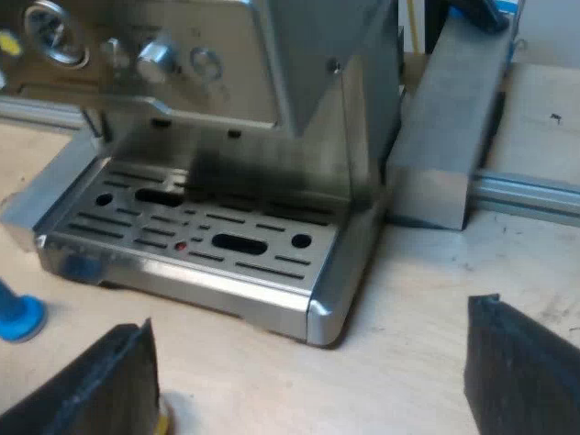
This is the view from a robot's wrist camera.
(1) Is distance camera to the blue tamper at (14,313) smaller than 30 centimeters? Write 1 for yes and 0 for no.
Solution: 0
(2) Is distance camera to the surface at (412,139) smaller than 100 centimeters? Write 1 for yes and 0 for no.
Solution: 1
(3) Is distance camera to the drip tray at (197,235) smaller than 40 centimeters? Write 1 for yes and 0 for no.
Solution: 0
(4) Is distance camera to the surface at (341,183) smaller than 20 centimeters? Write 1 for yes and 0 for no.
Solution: 0
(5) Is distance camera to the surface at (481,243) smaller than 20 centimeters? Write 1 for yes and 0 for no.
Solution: 0
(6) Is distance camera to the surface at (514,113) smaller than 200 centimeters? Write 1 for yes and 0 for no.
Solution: 1
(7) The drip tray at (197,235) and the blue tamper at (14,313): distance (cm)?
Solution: 18.9
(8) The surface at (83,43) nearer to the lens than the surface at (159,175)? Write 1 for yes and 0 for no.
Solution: 1
